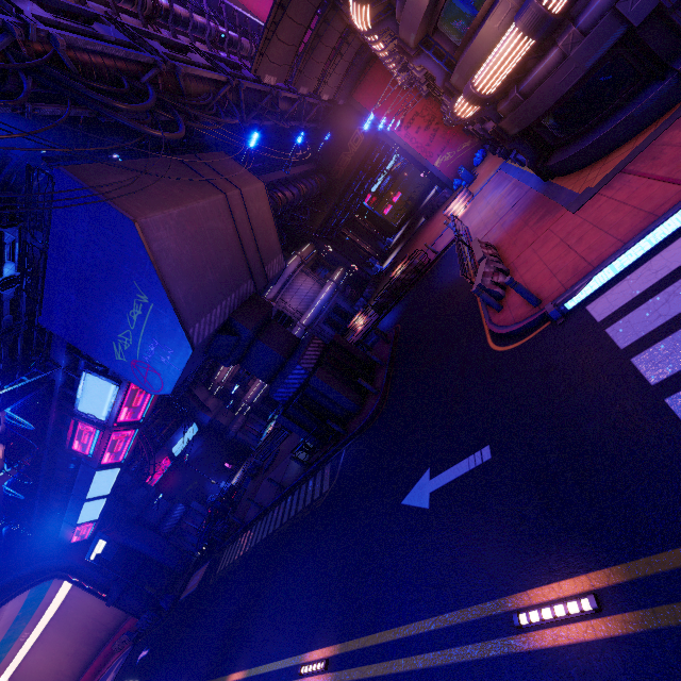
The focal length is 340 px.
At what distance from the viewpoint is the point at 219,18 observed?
1909cm

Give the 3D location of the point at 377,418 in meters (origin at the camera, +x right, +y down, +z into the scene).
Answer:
(1.51, 3.21, 13.96)

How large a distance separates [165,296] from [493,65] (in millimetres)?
12540

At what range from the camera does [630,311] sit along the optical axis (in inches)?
252

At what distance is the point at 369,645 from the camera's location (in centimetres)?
681

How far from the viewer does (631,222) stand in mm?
7621

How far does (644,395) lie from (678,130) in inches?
297

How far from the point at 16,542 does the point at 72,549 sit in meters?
3.94

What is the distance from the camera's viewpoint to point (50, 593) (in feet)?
110

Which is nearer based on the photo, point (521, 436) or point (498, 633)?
point (498, 633)

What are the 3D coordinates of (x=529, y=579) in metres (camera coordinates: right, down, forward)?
(2.76, 3.49, 4.98)

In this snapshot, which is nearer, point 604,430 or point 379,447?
point 604,430

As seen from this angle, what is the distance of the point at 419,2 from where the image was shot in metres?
10.1

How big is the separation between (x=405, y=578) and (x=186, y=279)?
12.0 m

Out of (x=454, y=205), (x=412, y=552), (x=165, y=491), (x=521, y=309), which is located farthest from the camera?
(x=165, y=491)

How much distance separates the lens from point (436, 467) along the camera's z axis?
8.52 meters

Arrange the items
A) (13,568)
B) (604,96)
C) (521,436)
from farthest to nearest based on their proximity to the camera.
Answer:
(13,568), (604,96), (521,436)

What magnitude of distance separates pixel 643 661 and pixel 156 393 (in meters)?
16.1

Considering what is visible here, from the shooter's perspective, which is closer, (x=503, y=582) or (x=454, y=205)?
(x=503, y=582)

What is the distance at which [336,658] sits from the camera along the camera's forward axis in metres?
7.38

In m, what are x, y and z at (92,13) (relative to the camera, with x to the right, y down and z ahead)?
(-8.27, -10.89, 11.33)

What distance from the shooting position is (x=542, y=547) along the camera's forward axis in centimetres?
511

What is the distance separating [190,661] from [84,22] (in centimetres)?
2534
